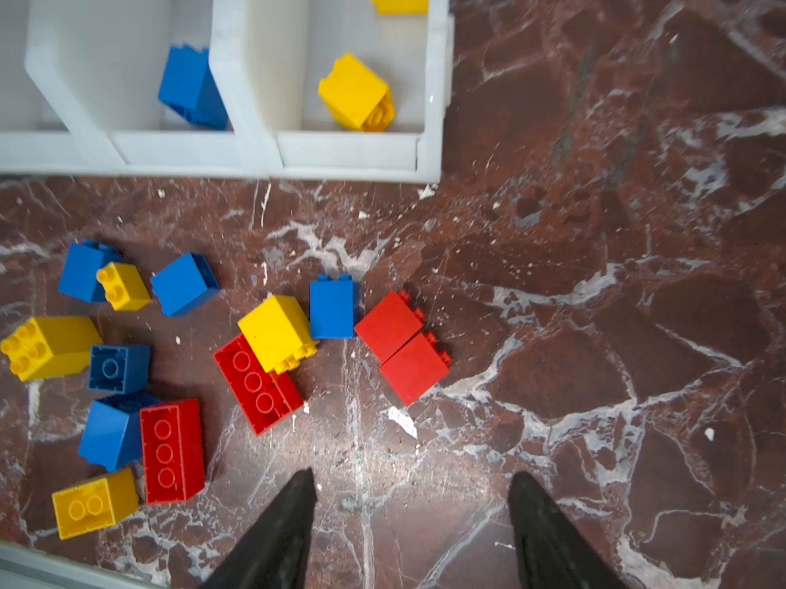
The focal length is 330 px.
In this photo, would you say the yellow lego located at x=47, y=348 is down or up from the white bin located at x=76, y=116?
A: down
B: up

A

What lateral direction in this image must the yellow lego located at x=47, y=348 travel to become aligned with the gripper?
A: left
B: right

B

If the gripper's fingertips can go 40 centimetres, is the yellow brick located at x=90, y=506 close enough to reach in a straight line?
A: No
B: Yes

B

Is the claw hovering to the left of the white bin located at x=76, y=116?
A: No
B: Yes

A

